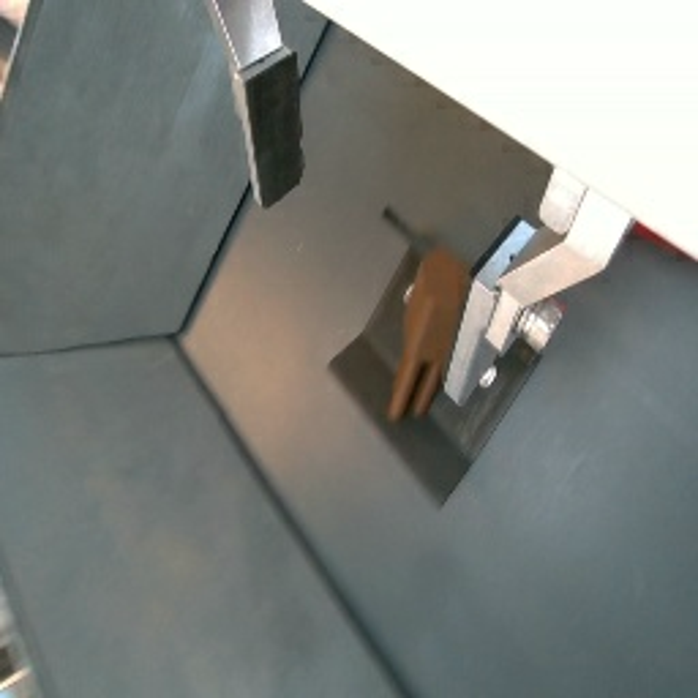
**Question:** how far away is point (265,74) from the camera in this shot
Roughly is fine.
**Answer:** The camera is 13 centimeters from point (265,74).

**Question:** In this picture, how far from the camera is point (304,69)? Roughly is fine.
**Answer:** Roughly 40 centimeters from the viewpoint.

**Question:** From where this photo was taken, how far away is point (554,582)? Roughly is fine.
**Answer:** Its depth is about 30 centimeters.

